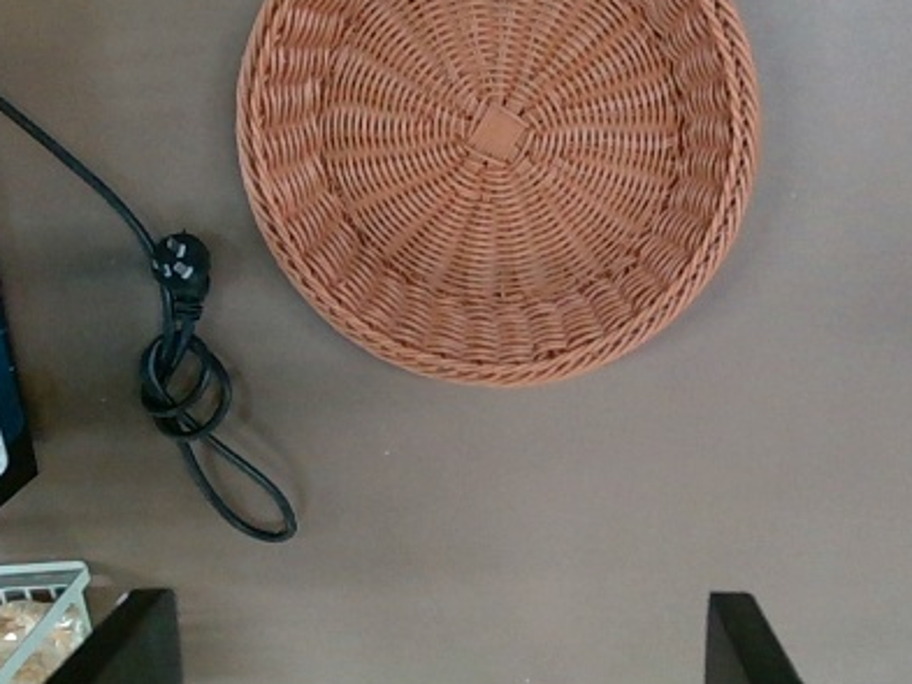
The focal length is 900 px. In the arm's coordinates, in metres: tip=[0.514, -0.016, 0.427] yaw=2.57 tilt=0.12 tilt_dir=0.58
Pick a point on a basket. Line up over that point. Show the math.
Basket: at (497, 86)
Where the gripper would land: (524, 223)
Gap right in the picture ~ -0.014 m
Gap up in the picture ~ 0.083 m
Picture right, in the arm's axes = (cos(yaw), sin(yaw)) = (cos(2.57), sin(2.57)) = (-0.841, 0.541)
Picture up, in the arm's axes = (-sin(yaw), cos(yaw)) = (-0.541, -0.841)
Move = gap right * picture right + gap up * picture up = -0.014 * (-0.841, 0.541) + 0.083 * (-0.541, -0.841) = (-0.033, -0.077) m
Target = tip + move = (0.514, -0.016) + (-0.033, -0.077) = (0.481, -0.093) m
Distance to move = sqrt((-0.033)**2 + (-0.077)**2) = 0.084 m
Lined up before the move (within 0.02 m)? 0.084 >= 0.02, so no
